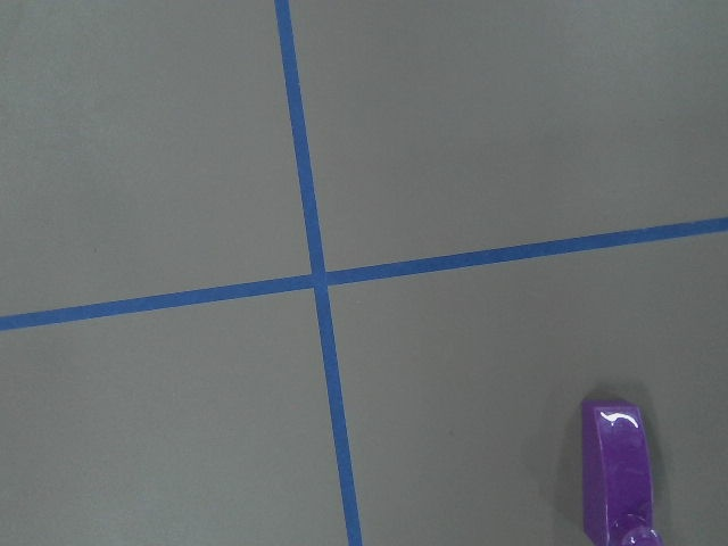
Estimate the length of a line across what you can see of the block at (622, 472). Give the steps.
True span ≈ 4.4 cm
Edge pixels: (583, 473), (651, 472)
Span in pixels = √((651 - 583)² + (473 - 472)²) = 68 px
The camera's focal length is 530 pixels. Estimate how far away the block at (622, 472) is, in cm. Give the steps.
Depth = focal length × true span / span in pixels = 530 × 4.4 / 68 = 34.3 cm
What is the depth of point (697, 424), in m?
0.380
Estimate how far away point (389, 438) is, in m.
0.384
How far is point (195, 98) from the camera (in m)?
0.388
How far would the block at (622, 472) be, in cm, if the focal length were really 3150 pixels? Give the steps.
Depth = focal length × true span / span in pixels = 3150 × 4.4 / 68 = 203.8 cm
